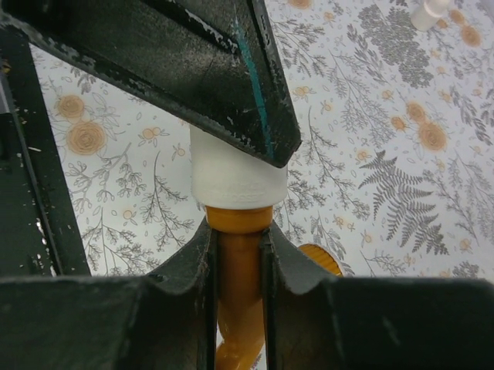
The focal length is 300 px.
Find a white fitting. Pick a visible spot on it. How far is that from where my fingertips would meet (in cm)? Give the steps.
Where the fingertips would meet: at (241, 221), depth: about 14.9 cm
White fitting: at (230, 180), depth: about 10.3 cm
Forward = object depth - fingertip depth = 10.3 - 14.9 = -4.6 cm
Right of the fingertips: about -0.3 cm
Down from the fingertips: about -1.9 cm
Total distance = sqrt(forward^2 + right^2 + down^2) = sqrt((-4.6)^2 + (-0.3)^2 + (-1.9)^2) = 5.0 cm
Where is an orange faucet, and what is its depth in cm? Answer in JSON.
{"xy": [241, 320], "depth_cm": 12.1}
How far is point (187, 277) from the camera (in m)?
0.077
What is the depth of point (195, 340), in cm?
7.2
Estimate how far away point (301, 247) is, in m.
0.342
